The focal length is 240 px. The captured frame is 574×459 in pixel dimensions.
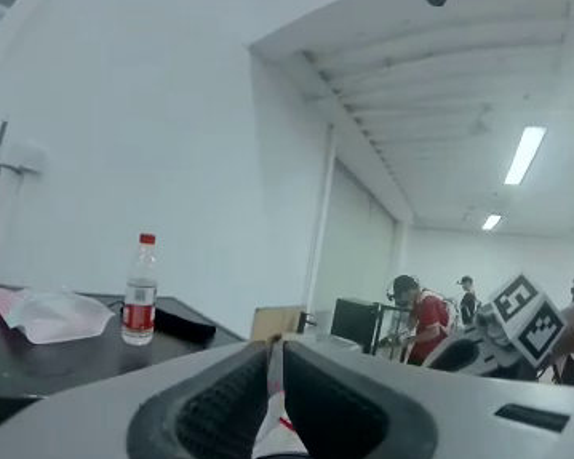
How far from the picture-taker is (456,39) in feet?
3.83

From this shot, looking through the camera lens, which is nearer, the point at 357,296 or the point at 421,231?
the point at 357,296

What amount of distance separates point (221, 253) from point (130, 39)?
1167mm

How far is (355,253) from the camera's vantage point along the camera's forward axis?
3200mm

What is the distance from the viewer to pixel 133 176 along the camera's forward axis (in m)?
0.91

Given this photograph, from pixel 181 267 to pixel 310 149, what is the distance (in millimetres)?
1395

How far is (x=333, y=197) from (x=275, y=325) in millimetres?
1489

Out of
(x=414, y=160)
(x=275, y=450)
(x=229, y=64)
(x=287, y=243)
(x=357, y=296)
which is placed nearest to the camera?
(x=275, y=450)

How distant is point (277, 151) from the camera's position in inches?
63.61

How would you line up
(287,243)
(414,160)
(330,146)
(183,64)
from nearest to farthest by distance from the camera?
(183,64) < (287,243) < (330,146) < (414,160)

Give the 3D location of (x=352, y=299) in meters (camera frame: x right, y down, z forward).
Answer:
(0.720, 0.773, 2.557)

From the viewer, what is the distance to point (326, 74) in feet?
5.98

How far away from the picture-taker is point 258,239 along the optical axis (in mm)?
1541

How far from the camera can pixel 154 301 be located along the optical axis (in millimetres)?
438

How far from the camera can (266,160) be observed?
1.54 m

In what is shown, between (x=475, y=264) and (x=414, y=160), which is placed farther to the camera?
(x=475, y=264)

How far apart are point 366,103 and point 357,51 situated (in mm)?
622

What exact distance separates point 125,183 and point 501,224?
217.45 inches

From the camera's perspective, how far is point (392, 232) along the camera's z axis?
4.67m

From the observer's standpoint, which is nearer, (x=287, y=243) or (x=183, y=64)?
(x=183, y=64)

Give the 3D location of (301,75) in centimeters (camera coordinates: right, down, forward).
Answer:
(11.8, -118.4, 167.2)

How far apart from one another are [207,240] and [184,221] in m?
0.17

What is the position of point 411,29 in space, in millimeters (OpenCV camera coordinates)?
(833, -1309, 1219)
